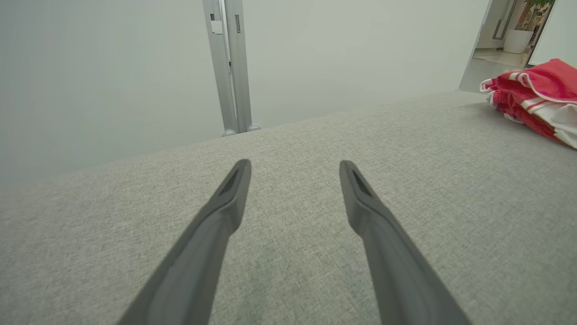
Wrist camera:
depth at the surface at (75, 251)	13.0 centimetres
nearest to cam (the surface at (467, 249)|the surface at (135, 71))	the surface at (467, 249)
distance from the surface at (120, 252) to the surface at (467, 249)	21.4 centimetres
